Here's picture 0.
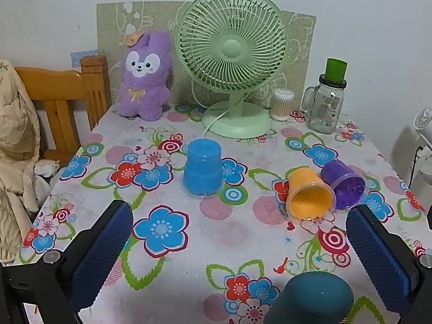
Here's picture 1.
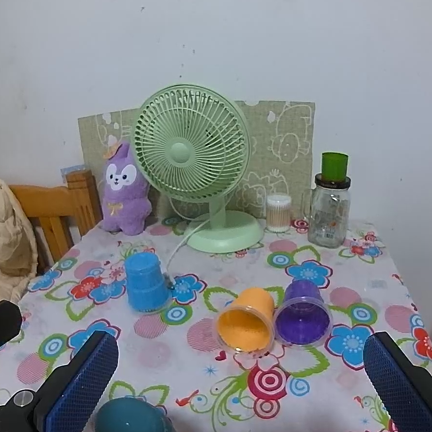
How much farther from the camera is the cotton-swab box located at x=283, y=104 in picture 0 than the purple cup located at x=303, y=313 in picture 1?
0.243 m
